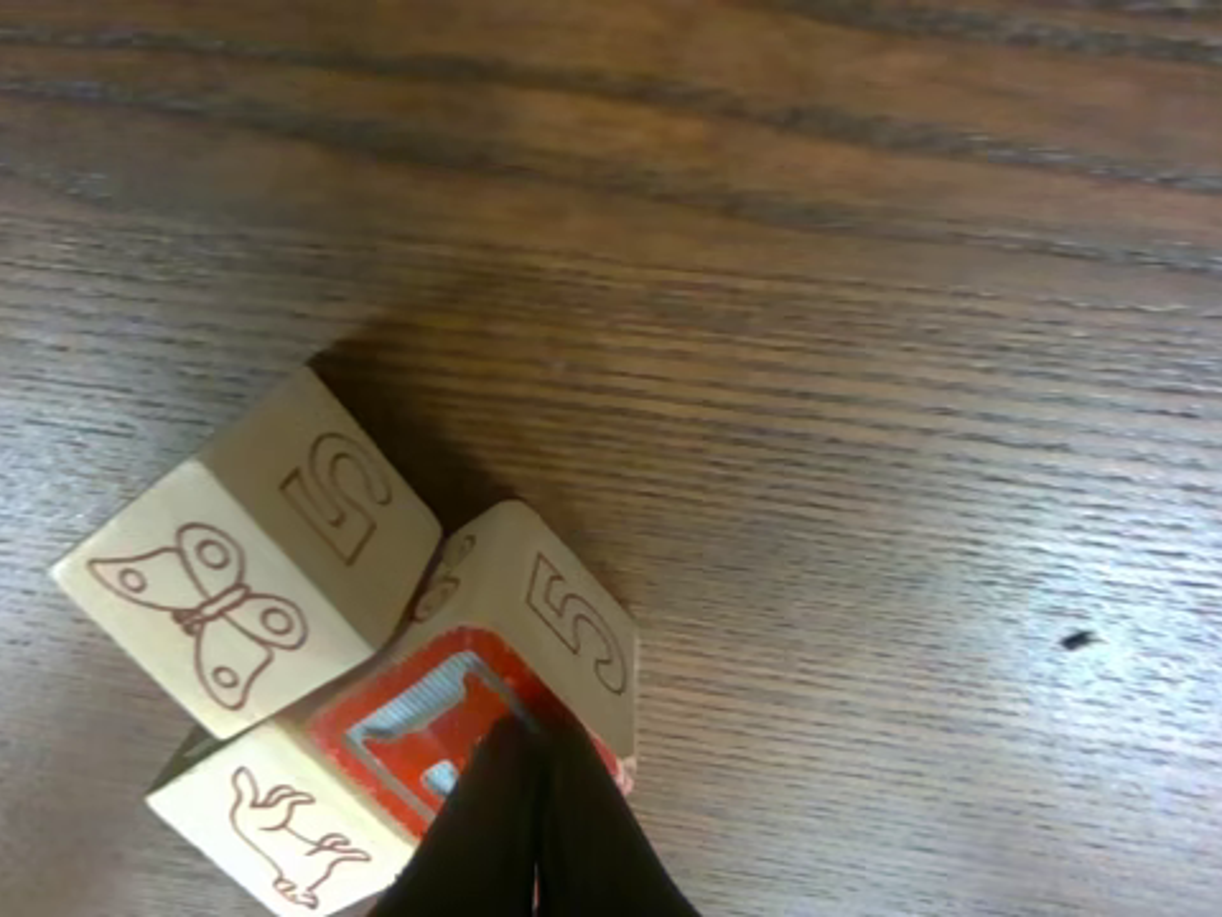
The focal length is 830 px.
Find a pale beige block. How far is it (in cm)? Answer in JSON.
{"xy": [515, 587], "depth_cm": 10.1}
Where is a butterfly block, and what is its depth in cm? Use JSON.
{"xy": [243, 576], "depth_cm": 9.1}
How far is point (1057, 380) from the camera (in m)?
0.10
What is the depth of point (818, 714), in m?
0.13
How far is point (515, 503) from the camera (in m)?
0.12
